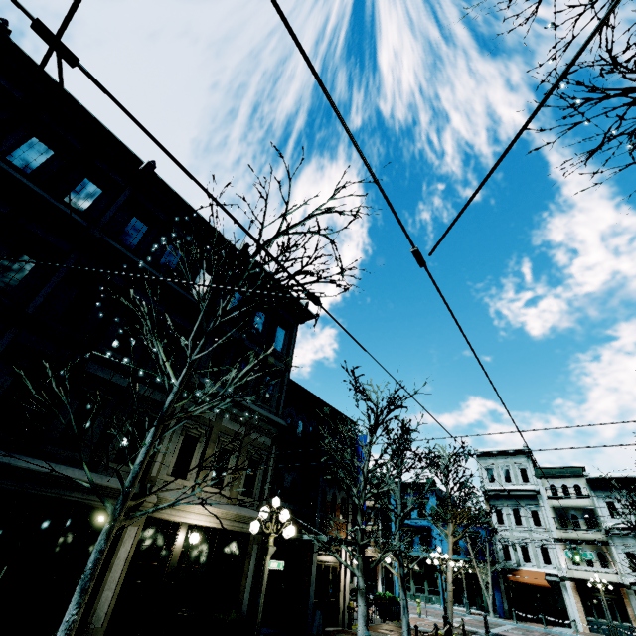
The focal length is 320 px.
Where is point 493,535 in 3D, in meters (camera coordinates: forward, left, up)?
(30.12, -16.62, -20.57)

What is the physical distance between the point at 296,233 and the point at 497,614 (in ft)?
129

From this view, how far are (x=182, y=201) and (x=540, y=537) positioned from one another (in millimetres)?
40493

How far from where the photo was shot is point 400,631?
637 inches

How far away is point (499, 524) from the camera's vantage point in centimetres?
3256

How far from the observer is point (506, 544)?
31.2 meters

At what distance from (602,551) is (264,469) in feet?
109

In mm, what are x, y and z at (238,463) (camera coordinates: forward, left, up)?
(12422, 3125, -5687)

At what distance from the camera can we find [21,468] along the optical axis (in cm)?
751

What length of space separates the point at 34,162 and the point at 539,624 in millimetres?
44376

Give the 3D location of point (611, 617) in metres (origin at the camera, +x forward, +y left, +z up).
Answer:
(22.78, -21.04, -21.46)

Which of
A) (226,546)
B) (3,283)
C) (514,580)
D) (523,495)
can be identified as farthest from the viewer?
(523,495)

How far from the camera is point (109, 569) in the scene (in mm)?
8250

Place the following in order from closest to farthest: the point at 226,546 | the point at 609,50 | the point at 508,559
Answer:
the point at 609,50
the point at 226,546
the point at 508,559

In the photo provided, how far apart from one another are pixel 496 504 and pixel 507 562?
493 centimetres

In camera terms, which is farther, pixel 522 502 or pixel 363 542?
pixel 522 502

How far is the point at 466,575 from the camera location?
3212 centimetres

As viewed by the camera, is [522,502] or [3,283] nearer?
[3,283]

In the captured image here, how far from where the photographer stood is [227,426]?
493 inches

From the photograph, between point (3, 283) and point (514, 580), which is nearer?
point (3, 283)

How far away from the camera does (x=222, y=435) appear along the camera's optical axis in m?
12.4

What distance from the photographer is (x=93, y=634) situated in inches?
302

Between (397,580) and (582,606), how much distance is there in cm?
1609
